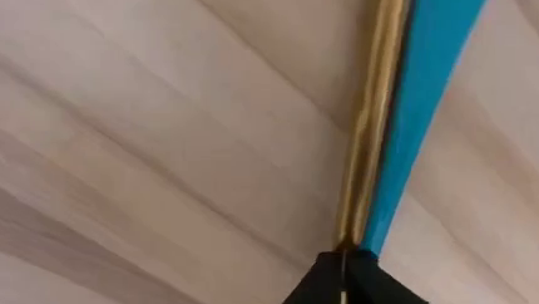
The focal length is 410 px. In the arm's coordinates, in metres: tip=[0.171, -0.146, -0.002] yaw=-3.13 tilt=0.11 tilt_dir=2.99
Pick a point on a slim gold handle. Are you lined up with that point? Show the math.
Slim gold handle: pixel (347, 226)
Going straight down, the gripper lands at: (341, 250)
Error right in the image ≈ 0.001 m
Error up in the image ≈ 0.008 m
Image right, in the arm's axes = (cos(yaw), sin(yaw)) = (cos(-3.13), sin(-3.13)) = (-1.000, -0.012)
Image up, in the arm's axes = (-sin(yaw), cos(yaw)) = (0.012, -1.000)
Move = error right · image right + error up · image up = 0.001 · (-1.000, -0.012) + 0.008 · (0.012, -1.000) = (-0.001, -0.008) m
Target = tip + move = (0.171, -0.146) + (-0.001, -0.008) = (0.170, -0.154) m
Distance to move = √((-0.001)² + (-0.008)²) = 0.008 m
Lined up (within 0.02 m)? 0.008 < 0.02, so yes
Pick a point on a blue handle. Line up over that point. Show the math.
Blue handle: pixel (402, 170)
Going straight down, the gripper lands at: (341, 250)
Error right in the image ≈ 0.015 m
Error up in the image ≈ 0.024 m
Image right, in the arm's axes = (cos(yaw), sin(yaw)) = (cos(-3.13), sin(-3.13)) = (-1.000, -0.012)
Image up, in the arm's axes = (-sin(yaw), cos(yaw)) = (0.012, -1.000)
Move = error right · image right + error up · image up = 0.015 · (-1.000, -0.012) + 0.024 · (0.012, -1.000) = (-0.015, -0.024) m
Target = tip + move = (0.171, -0.146) + (-0.015, -0.024) = (0.156, -0.170) m
Distance to move = √((-0.015)² + (-0.024)²) = 0.028 m
Lined up to begin with (within 0.02 m)? 0.028 ≥ 0.02, so no
